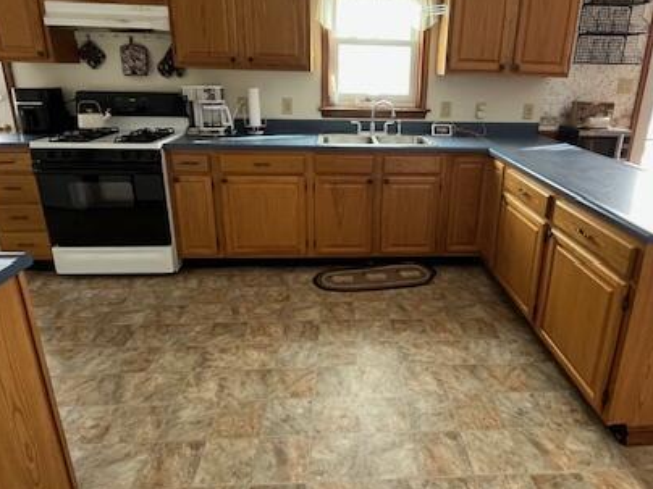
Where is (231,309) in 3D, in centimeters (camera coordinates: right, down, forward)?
(-56, 38, 275)

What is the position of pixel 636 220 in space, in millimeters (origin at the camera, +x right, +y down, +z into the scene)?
(1138, -90, 1448)

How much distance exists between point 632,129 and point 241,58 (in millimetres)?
3203

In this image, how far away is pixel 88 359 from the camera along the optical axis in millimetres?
2370

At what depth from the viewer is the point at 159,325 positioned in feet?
8.61

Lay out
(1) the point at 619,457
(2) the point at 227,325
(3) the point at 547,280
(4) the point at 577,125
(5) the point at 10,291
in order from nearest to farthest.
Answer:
1. (5) the point at 10,291
2. (1) the point at 619,457
3. (3) the point at 547,280
4. (2) the point at 227,325
5. (4) the point at 577,125

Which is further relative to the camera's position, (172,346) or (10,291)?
(172,346)

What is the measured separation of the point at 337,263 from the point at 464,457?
1.77 metres

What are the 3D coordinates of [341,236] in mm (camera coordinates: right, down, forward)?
(128, -73, 3090)

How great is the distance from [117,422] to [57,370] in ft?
1.80

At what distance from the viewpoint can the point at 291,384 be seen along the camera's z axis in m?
2.12

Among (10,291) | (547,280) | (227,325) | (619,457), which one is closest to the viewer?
(10,291)

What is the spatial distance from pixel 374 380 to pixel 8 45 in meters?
3.18

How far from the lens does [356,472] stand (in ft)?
5.50

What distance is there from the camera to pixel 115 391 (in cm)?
214

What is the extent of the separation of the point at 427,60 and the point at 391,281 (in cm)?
173

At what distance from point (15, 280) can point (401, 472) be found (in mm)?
1397

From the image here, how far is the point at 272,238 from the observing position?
310cm

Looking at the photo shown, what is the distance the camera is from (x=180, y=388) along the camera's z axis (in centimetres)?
214

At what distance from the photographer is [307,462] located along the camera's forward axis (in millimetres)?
1729

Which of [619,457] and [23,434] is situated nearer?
[23,434]

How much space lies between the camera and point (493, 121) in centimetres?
327

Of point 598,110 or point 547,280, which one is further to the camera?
point 598,110
